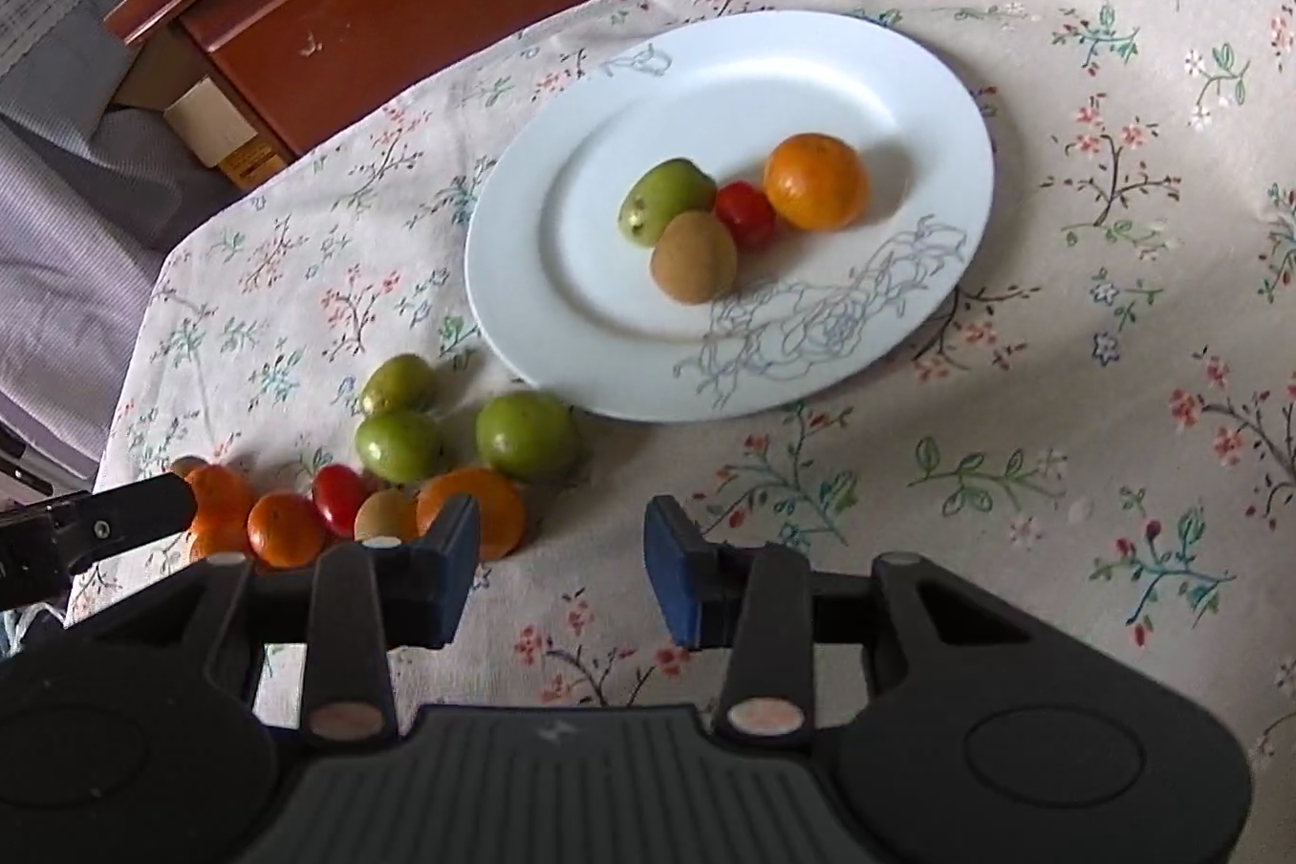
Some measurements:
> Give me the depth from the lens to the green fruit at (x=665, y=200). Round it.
9 inches
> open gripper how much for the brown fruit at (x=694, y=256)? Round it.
1 inch
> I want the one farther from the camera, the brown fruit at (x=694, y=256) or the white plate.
The white plate
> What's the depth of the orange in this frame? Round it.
8 inches
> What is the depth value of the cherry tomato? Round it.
9 inches
